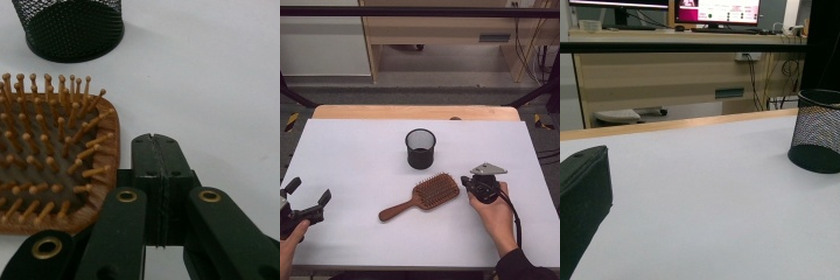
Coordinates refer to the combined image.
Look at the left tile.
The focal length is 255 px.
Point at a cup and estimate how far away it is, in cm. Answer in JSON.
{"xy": [74, 29], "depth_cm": 17.4}
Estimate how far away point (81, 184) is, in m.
0.102
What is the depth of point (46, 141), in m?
0.108
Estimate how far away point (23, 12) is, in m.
0.171
